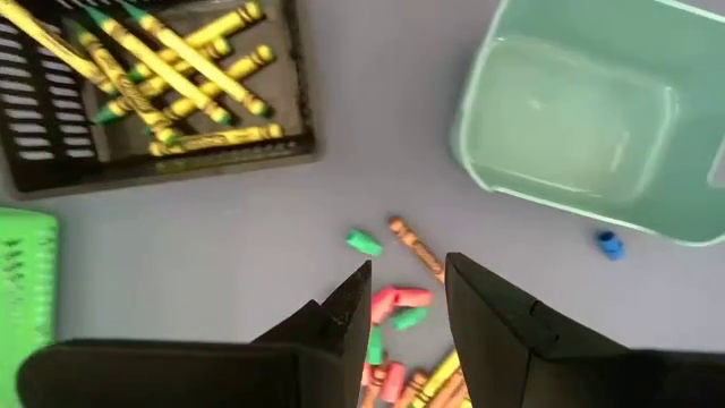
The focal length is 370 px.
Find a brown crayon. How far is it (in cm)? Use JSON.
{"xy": [399, 227], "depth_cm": 23.2}
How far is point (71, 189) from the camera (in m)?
0.178
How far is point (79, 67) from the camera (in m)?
0.194
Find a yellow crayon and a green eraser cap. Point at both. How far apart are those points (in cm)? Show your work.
Yellow crayon: pixel (107, 23), depth ≈ 19.3 cm
Green eraser cap: pixel (360, 241), depth ≈ 23.1 cm
Offset in the image plane ≈ 18.0 cm
Depth offset = 23.1 − 19.3 = 3.8 cm
Straight-line distance = √(offset in the image plane² + depth offset²) = √(18.0² + 3.8²) = 18.4 cm
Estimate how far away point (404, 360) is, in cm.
25.7
